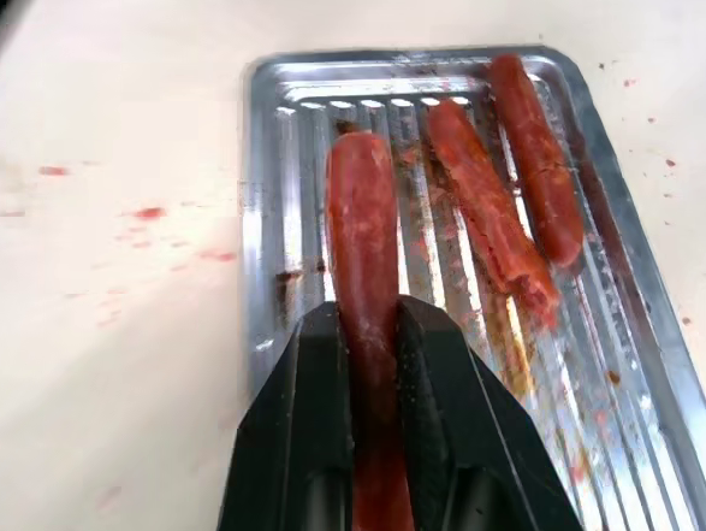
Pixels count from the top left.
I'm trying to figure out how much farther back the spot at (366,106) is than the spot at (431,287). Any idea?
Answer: roughly 0.027 m
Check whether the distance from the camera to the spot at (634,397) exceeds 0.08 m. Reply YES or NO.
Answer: YES
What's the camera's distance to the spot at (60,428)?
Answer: roughly 0.148 m
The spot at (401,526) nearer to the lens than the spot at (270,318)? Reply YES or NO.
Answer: YES
